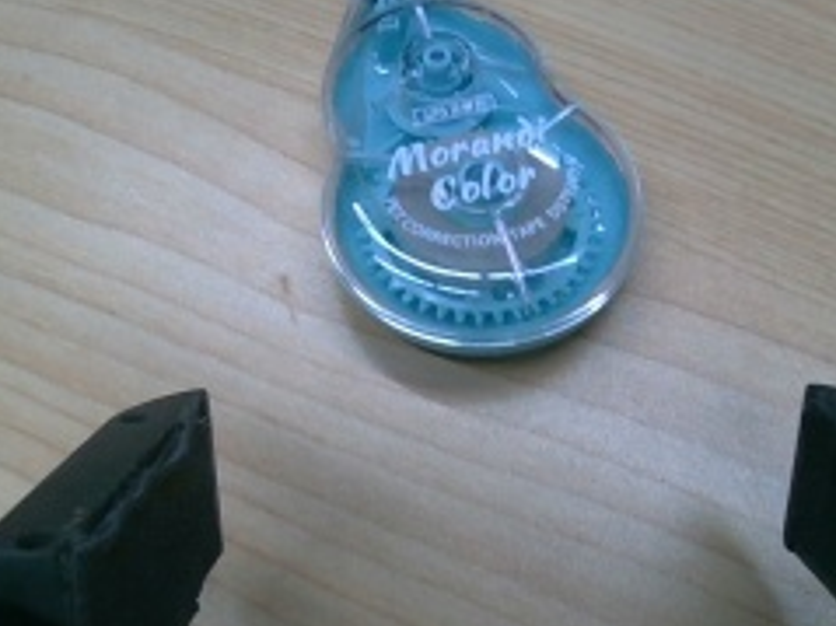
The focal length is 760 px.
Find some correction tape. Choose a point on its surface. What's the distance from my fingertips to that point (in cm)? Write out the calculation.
Where the fingertips would meet: pixel (496, 418), depth ~ 11.2 cm
Correction tape: pixel (480, 201), depth ~ 11.7 cm
Ahead = object depth - fingertip depth = 11.7 - 11.2 = 0.5 cm
Right of the fingertips ~ -0.2 cm
Down from the fingertips ~ -3.3 cm
Total distance = sqrt(ahead**2 + right**2 + down**2) = sqrt(0.5**2 + (-0.2)**2 + (-3.3)**2) = 3.3 cm
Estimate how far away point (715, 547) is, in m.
0.11
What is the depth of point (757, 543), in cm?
11.1
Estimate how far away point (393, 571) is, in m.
0.11
